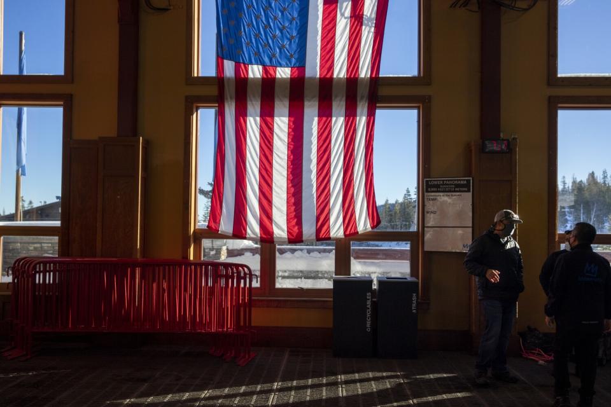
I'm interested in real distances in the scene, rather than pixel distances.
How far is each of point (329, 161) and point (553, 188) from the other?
3.13 meters

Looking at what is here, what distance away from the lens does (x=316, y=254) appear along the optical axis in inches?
298

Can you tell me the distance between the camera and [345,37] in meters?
7.36

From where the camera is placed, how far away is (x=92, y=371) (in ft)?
19.7

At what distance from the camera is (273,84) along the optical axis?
7391mm

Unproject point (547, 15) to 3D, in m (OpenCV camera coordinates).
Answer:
(3.38, -2.63, 7.35)

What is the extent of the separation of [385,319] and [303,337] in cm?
125

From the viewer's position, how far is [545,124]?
730cm

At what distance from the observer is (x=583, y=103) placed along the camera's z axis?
732 centimetres

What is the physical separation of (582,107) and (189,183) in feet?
18.6

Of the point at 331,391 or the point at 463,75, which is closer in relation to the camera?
the point at 331,391

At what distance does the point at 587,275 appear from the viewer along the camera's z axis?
186 inches

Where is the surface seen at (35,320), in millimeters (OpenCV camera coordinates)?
(-3433, 1492, 6668)

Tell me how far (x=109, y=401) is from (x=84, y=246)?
9.91ft

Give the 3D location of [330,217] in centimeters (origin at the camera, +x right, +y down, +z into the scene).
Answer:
(34, 19, 727)

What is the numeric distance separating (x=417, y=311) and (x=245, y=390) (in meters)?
2.83

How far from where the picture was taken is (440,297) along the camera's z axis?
7.35 m

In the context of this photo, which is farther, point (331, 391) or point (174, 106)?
point (174, 106)

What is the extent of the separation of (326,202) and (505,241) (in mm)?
2459

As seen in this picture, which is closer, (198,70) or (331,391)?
(331,391)

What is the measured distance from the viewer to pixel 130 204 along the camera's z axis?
731 centimetres
